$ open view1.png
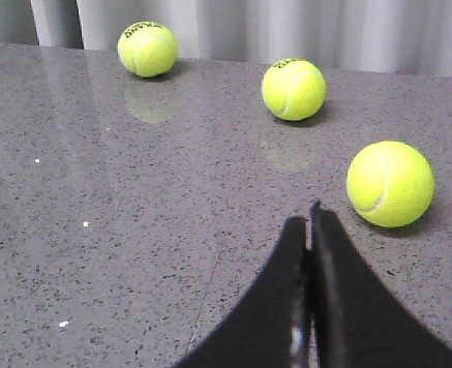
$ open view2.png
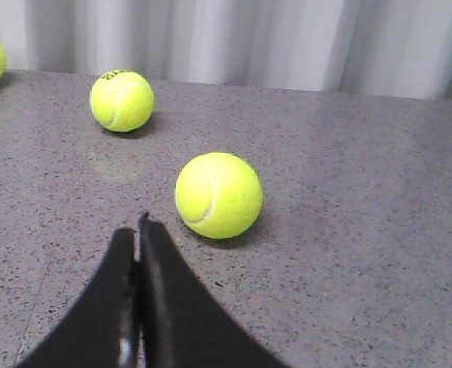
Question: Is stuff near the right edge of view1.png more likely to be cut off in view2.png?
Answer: no

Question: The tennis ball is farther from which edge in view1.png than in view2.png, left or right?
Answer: left

